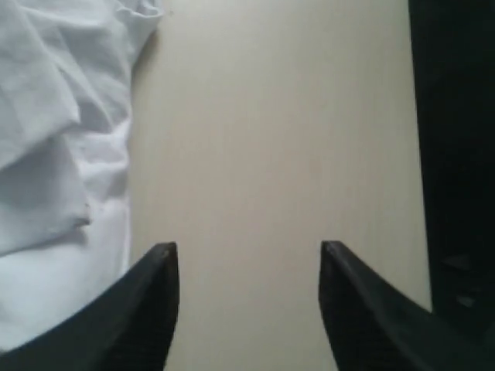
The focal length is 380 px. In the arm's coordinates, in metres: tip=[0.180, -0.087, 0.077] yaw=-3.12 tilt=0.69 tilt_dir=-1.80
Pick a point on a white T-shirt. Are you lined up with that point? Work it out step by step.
White T-shirt: at (55, 154)
Going straight down, the gripper lands at: (214, 278)
Error right in the picture ≈ -0.076 m
Error up in the picture ≈ 0.050 m
Picture right, in the arm's axes = (cos(yaw), sin(yaw)) = (cos(-3.12), sin(-3.12)) = (-1.000, -0.022)
Picture up, in the arm's axes = (-sin(yaw), cos(yaw)) = (0.022, -1.000)
Move = error right × picture right + error up × picture up = -0.076 × (-1.000, -0.022) + 0.050 × (0.022, -1.000) = (0.077, -0.048) m
Target = tip + move = (0.180, -0.087) + (0.077, -0.048) = (0.257, -0.135) m
Length of the move = √(0.077² + (-0.048)²) = 0.091 m
Lined up (within 0.02 m)? 0.091 ≥ 0.02, so no
